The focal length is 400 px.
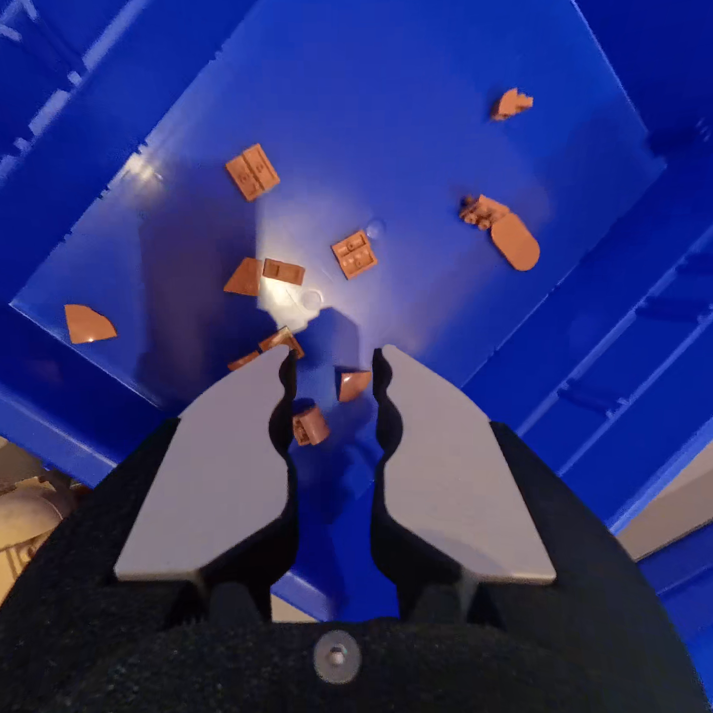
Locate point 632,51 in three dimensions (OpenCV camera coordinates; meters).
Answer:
(0.120, -0.132, 0.192)

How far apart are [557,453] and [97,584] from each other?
15.4 centimetres

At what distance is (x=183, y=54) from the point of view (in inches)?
5.68

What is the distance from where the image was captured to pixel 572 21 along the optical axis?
0.20m

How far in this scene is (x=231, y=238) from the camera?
0.18 m

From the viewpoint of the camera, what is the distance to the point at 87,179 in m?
0.15

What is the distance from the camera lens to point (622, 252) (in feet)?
0.67

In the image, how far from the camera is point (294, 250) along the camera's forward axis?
0.18 meters

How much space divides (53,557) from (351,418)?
0.510ft

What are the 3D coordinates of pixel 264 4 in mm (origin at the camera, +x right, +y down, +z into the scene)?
(-37, -136, 164)

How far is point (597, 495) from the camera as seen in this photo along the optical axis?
0.455 feet

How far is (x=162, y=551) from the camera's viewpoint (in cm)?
6.2

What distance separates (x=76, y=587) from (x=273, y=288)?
0.14 m

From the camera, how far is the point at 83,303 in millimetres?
166

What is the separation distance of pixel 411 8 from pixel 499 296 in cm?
13.0

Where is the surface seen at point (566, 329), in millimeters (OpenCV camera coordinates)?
(98, -11, 197)
